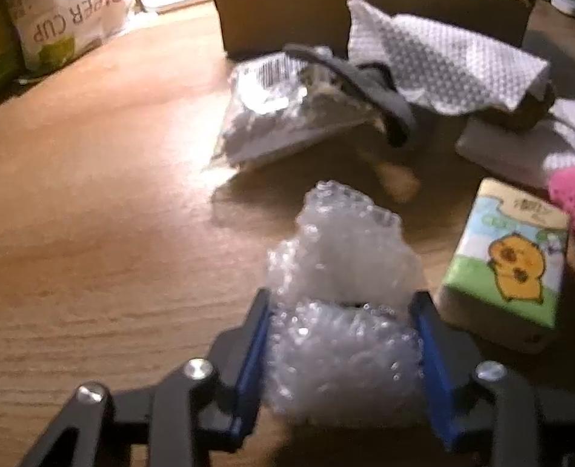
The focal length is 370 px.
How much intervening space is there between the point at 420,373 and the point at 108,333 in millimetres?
120

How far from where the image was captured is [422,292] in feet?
0.350

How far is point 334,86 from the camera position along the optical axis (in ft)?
0.523

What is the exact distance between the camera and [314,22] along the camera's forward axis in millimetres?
240

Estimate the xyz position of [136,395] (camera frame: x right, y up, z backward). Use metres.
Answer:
(-0.037, -0.038, -0.077)

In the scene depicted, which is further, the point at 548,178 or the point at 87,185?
the point at 87,185

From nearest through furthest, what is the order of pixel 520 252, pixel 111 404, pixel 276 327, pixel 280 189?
pixel 111 404 → pixel 276 327 → pixel 520 252 → pixel 280 189

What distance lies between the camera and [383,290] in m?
0.100

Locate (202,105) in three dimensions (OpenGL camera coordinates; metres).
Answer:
(-0.058, 0.084, -0.232)

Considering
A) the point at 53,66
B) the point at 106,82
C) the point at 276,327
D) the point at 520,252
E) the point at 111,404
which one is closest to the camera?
the point at 111,404

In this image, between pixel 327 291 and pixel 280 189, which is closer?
pixel 327 291

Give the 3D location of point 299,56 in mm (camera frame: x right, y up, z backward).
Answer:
(4, 83, -161)

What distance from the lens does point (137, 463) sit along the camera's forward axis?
0.355 ft

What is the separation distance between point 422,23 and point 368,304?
0.196m

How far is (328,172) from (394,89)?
55 mm

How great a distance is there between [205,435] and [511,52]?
0.250 metres

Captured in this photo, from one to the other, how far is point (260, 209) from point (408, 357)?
0.345ft

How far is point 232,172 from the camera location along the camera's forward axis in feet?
0.625

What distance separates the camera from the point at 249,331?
0.094 metres

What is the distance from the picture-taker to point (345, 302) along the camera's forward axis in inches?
3.84

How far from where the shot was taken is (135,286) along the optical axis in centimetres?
15.1

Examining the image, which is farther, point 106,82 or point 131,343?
point 106,82

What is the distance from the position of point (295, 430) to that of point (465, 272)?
0.080m
